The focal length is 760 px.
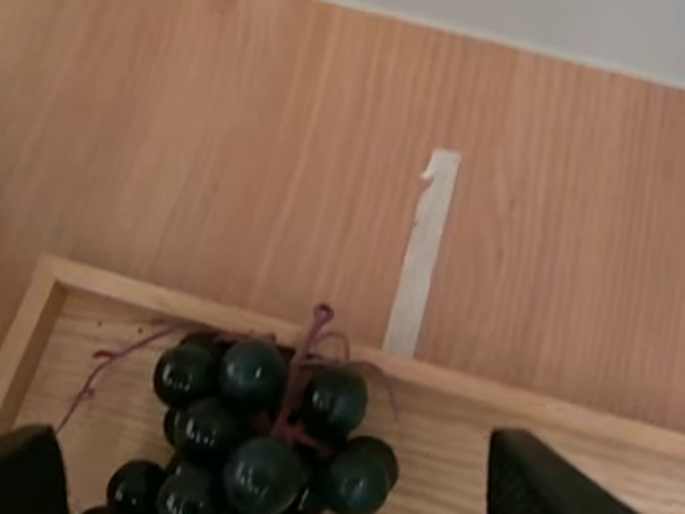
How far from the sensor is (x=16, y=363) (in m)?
0.259

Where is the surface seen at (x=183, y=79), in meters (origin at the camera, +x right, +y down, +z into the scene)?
(-0.067, -0.075, 0.322)

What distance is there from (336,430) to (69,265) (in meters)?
0.112

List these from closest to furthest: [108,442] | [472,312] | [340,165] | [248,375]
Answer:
[248,375] → [108,442] → [472,312] → [340,165]

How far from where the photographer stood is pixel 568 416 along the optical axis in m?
0.255

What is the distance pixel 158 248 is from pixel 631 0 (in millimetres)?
205

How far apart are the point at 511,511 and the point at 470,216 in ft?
0.683

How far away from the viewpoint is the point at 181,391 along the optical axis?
23.4cm

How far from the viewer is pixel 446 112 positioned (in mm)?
319

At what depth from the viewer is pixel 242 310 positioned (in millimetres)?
266

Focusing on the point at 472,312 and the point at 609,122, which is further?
the point at 609,122

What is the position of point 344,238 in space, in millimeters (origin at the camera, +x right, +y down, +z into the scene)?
(1, -7, 300)

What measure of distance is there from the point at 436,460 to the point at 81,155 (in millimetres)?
184

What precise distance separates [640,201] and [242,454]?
0.194 meters

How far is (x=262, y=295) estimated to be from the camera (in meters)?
0.292

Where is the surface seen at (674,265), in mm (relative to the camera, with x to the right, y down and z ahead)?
(131, 4, 297)

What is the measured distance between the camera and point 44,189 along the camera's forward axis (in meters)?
0.305

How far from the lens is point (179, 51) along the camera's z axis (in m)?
0.327

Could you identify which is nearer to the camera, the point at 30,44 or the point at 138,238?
the point at 138,238

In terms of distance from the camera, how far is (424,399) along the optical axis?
270 millimetres

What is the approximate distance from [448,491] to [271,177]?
0.138 meters

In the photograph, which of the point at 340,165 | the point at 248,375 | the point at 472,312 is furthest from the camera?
the point at 340,165

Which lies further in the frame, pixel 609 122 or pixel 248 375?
pixel 609 122
